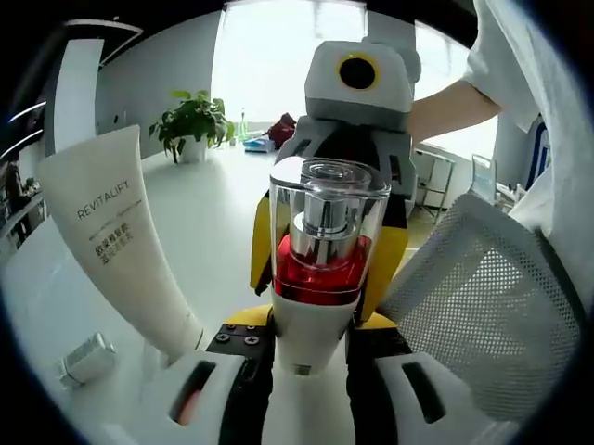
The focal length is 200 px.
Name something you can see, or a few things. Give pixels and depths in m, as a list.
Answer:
- white table (209, 222): 0.339 m
- potted plant (193, 124): 0.650 m
- pump bottle (320, 260): 0.069 m

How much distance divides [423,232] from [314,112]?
7.320 feet

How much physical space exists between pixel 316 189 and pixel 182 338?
5.22 inches

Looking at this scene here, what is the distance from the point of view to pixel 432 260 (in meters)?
0.165

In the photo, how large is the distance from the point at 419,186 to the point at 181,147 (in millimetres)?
2550

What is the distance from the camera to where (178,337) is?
9.6 centimetres

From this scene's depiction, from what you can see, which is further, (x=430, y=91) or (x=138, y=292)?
(x=430, y=91)

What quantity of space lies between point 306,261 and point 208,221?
1.069ft

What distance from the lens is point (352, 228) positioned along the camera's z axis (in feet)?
0.209

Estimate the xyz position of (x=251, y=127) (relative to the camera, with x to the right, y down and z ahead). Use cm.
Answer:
(-59.0, -111.9, 207.4)

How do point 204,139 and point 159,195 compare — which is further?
point 204,139

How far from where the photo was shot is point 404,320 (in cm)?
18.1

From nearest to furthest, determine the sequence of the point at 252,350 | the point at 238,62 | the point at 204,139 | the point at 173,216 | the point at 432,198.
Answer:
the point at 252,350, the point at 173,216, the point at 204,139, the point at 238,62, the point at 432,198

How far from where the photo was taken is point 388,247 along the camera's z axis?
3.39 inches

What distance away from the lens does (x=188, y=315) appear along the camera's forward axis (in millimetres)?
115

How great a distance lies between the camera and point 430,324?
0.150m

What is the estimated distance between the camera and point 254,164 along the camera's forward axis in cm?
71.6

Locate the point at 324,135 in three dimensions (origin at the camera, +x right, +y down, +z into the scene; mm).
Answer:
(16, -61, 129)
